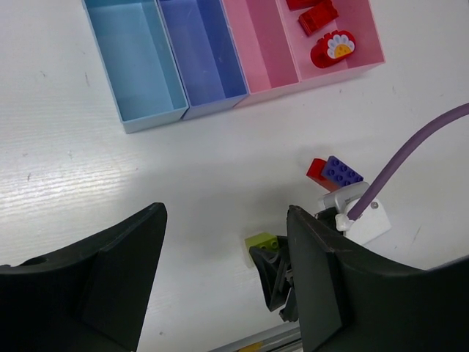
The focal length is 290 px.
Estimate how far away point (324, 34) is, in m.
0.46
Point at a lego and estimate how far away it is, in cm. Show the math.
Location: (338, 44)
Opposite edges: (311, 58), (353, 37)
Size in the image = √((353 - 311)² + (58 - 37)²) = 47 px
True size ≈ 7.2 cm
Depth = focal length × true size / size in the image = 290 × 7.2 / 47 = 44.4 cm
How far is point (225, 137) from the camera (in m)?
0.41
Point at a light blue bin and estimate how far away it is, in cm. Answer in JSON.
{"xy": [139, 64], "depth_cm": 36.9}
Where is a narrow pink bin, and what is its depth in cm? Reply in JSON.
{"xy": [274, 47], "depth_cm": 39.1}
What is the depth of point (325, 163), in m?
0.44
